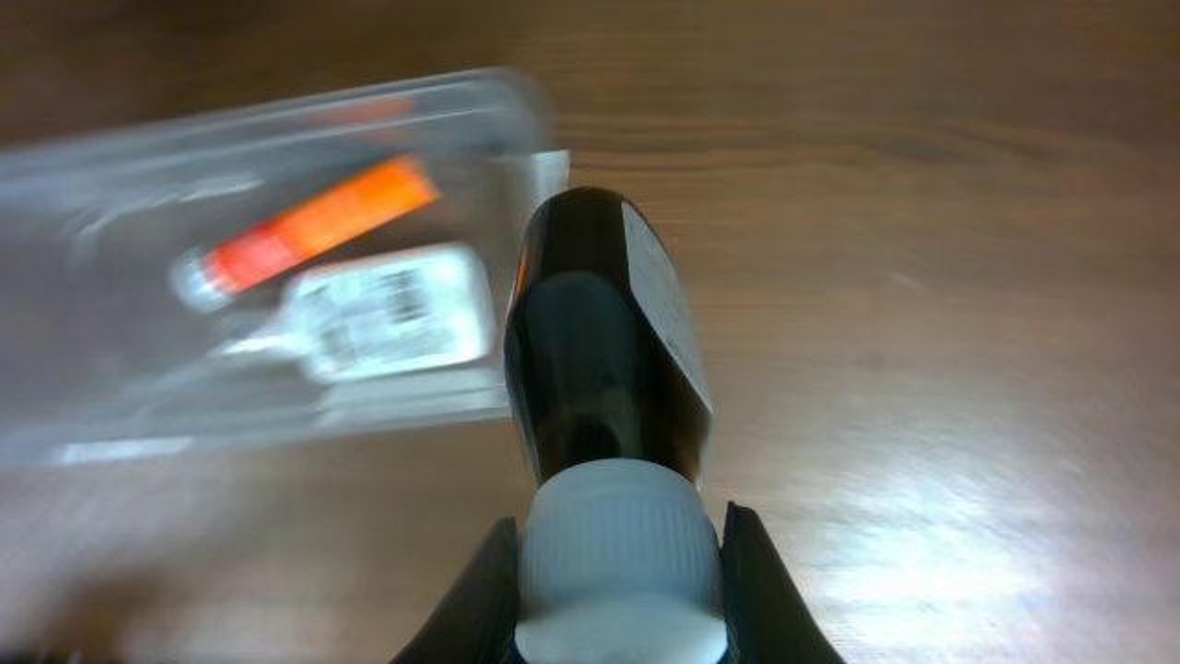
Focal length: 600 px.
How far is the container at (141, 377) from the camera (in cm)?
34.8
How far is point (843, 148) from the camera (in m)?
0.30
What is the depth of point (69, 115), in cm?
34.5
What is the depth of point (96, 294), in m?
0.36
